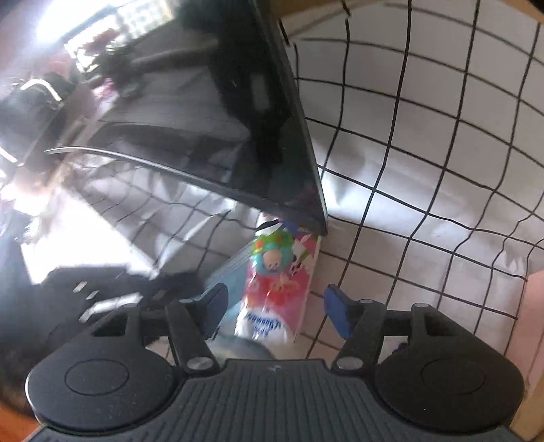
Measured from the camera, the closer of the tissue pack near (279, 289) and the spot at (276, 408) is the spot at (276, 408).
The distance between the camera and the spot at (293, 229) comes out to 8.2 inches.
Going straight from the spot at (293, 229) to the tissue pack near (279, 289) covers 2.0 inches.
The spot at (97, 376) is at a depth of 1.6 inches.
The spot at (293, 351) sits 8.4 inches from the camera.
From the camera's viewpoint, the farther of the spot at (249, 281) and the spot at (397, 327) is the spot at (249, 281).
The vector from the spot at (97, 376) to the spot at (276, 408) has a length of 1.7 inches.
